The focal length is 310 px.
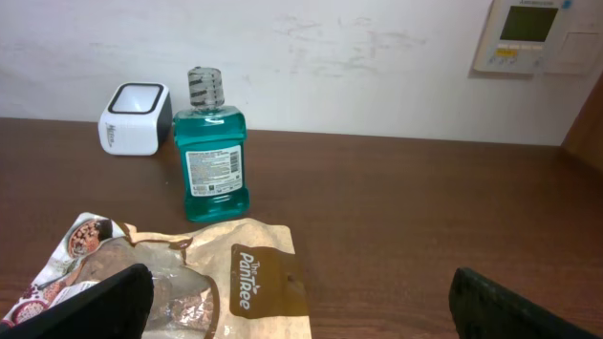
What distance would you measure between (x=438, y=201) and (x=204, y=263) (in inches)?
12.99

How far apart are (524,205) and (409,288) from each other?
268 millimetres

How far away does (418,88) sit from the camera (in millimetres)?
599

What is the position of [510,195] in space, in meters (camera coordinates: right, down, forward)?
(0.320, 0.040, 0.472)

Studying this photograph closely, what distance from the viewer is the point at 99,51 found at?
0.555m

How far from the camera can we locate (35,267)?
11.82 inches

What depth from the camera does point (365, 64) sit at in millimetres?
576

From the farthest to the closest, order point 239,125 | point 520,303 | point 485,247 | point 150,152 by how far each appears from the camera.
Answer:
point 150,152 → point 485,247 → point 239,125 → point 520,303

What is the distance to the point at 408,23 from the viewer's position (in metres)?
0.542

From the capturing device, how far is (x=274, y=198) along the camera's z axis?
425 mm

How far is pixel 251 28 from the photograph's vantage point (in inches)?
21.30

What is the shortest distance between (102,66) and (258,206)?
1.398ft

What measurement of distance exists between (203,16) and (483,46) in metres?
0.502

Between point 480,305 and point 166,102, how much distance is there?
558 mm

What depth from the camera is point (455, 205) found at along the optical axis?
0.436m

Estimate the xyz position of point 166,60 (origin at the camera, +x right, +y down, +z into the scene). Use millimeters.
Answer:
(-247, -200, 565)

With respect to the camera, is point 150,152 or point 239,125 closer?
point 239,125

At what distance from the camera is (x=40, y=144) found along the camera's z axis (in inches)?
20.54

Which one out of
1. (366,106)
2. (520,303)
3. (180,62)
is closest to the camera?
(520,303)

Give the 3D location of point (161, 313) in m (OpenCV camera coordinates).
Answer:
(-0.106, 0.109, 0.232)

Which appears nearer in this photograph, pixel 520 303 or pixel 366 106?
pixel 520 303

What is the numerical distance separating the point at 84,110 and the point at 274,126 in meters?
0.380

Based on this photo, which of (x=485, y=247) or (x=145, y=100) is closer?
(x=485, y=247)
